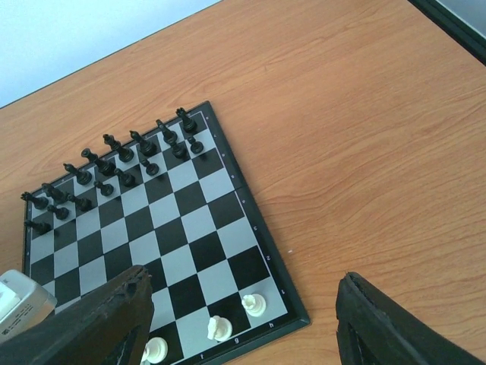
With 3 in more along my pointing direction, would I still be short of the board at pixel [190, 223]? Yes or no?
yes
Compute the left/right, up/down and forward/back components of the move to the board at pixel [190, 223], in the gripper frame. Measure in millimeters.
left by 58 mm, down by 109 mm, forward by 182 mm
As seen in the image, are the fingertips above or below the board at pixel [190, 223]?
below
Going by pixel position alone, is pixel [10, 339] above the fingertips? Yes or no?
no
